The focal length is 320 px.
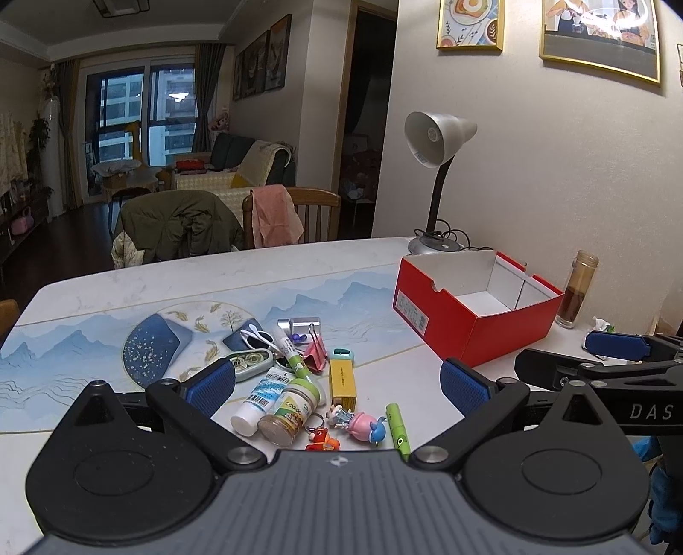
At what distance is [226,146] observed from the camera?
357.4 centimetres

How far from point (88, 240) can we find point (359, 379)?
340.0 centimetres

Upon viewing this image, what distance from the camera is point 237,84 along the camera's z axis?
3519 millimetres

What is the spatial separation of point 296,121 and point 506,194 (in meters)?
1.757

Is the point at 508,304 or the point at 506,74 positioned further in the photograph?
the point at 506,74

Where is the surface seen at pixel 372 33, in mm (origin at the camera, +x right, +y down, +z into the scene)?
(324, -2336, 2290)

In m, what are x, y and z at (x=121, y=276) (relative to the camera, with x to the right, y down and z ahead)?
(-0.507, -0.018, 0.627)

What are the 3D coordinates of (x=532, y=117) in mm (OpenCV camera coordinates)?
(578, -498, 727)

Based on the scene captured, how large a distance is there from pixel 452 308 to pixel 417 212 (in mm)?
882

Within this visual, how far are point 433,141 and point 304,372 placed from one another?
59.8cm

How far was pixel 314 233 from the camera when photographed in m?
1.540

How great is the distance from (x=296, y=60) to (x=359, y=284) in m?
2.142

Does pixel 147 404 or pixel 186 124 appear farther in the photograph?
pixel 186 124

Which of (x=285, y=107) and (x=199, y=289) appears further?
(x=285, y=107)

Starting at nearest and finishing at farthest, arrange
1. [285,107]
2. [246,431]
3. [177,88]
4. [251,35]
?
[246,431] < [285,107] < [251,35] < [177,88]

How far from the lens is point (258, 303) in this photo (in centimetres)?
59.9

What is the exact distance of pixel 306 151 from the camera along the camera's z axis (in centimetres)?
220.5

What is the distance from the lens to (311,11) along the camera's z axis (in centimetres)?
166.3

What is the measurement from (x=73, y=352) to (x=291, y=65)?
248.2 cm

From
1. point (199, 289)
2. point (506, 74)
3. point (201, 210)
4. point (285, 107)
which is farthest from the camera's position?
point (285, 107)

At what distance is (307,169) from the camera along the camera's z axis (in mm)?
2280

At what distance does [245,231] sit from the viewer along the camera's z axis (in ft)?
4.313

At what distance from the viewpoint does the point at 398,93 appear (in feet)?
3.942
